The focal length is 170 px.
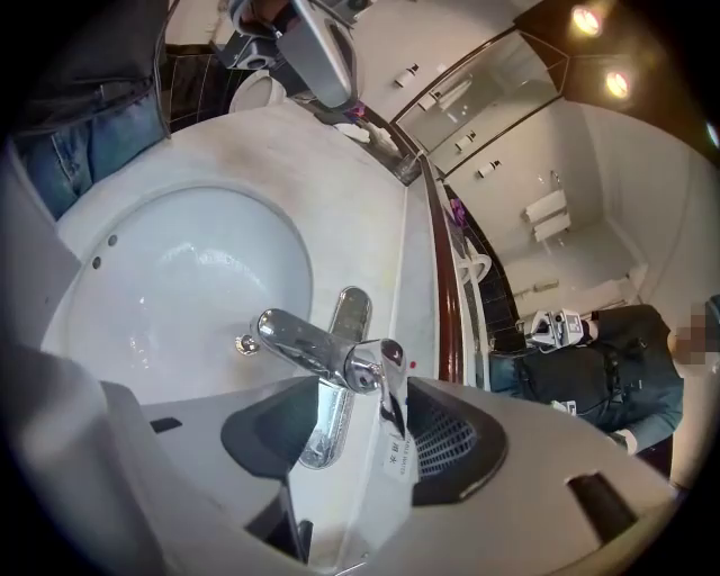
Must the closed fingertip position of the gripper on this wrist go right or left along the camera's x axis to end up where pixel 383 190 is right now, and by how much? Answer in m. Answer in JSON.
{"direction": "right", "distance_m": 0.080}

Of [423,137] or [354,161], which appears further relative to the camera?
[423,137]

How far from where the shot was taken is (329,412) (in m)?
0.192

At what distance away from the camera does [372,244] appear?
0.376 m

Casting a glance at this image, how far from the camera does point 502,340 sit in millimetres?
1536

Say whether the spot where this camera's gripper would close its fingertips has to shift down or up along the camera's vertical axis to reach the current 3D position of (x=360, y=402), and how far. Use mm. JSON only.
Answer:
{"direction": "down", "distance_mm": 114}

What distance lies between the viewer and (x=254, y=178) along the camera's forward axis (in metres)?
0.250

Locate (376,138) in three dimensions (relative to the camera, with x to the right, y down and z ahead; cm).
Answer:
(7.1, -72.6, 65.8)

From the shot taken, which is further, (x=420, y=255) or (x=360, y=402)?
(x=420, y=255)

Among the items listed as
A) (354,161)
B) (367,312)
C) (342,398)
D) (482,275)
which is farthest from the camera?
(482,275)

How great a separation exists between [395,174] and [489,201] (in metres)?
0.949

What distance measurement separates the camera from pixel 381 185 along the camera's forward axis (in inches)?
21.26

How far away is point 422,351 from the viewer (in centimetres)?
23.7

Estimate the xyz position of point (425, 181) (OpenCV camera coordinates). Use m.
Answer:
(0.235, -0.396, 0.540)

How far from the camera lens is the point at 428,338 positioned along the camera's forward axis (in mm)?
241

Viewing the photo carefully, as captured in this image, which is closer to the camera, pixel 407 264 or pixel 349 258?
pixel 349 258

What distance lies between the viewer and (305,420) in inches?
3.43

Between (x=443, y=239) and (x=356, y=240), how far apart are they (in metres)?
0.183

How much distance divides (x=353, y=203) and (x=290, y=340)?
1.233ft

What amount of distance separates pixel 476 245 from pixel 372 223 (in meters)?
1.396

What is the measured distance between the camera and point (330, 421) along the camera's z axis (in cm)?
18.7

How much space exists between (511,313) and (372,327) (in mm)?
1681

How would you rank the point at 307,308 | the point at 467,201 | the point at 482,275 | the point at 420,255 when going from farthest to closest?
the point at 482,275, the point at 467,201, the point at 420,255, the point at 307,308

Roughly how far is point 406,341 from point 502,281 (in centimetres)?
176.9

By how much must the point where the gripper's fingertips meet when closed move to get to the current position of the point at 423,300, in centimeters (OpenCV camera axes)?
(11.6, -3.4, 18.2)

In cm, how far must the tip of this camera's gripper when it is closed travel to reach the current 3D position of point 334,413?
14.4

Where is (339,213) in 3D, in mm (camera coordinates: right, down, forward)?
(-48, -167, 349)
